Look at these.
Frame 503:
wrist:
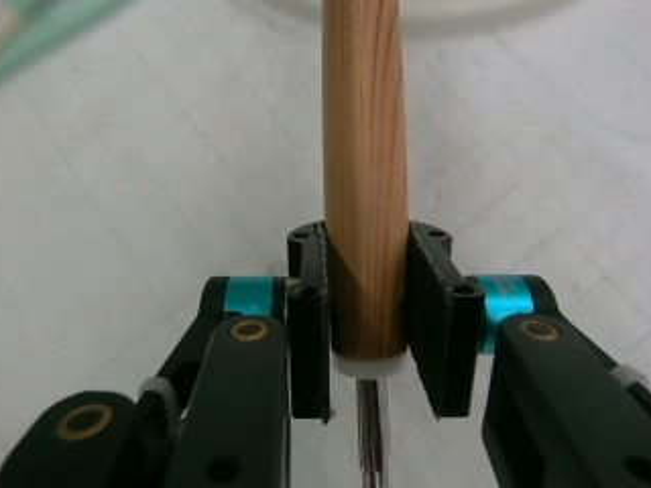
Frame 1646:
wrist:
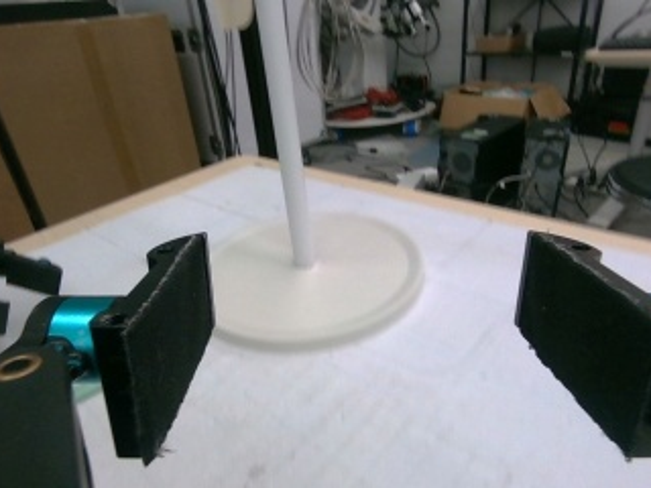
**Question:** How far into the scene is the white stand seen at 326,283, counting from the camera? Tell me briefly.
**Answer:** Roughly 36.9 cm.

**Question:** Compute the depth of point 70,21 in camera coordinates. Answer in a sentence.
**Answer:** It's about 169.8 cm away.

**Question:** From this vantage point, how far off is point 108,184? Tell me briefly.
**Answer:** 192.6 cm from the camera.

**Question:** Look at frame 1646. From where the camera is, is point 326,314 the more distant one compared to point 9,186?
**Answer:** no

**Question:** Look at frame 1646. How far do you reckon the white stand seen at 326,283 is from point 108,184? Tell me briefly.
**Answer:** About 185.1 cm, straight-line.

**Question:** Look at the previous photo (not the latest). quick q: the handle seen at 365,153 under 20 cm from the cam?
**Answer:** yes

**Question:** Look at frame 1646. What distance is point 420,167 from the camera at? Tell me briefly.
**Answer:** 244.6 cm or so.

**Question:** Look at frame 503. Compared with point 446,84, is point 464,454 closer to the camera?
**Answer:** yes

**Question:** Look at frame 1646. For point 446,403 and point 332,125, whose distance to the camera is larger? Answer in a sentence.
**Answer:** The more distant is point 332,125.

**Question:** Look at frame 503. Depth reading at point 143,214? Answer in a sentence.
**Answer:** I'd say 16.0 cm.

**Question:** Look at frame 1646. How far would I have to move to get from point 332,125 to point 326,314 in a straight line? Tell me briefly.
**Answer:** Somewhere around 269.4 cm.

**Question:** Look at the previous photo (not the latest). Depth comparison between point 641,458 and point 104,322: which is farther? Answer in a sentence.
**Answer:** Point 104,322 is further.

